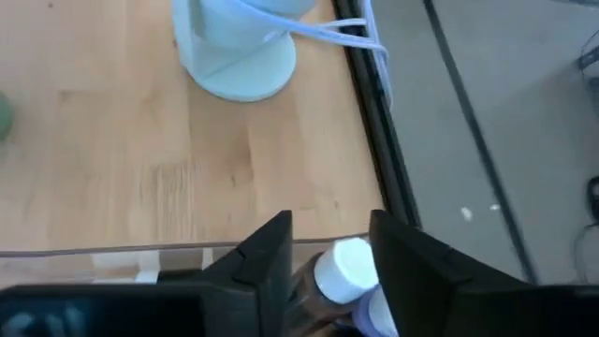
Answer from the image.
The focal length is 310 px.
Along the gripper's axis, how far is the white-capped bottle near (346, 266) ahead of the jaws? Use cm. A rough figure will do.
3
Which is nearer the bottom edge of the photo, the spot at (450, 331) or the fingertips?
the spot at (450, 331)
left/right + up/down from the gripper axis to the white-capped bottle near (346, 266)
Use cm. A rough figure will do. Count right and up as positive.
1, -4
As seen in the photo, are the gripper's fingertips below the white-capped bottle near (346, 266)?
no
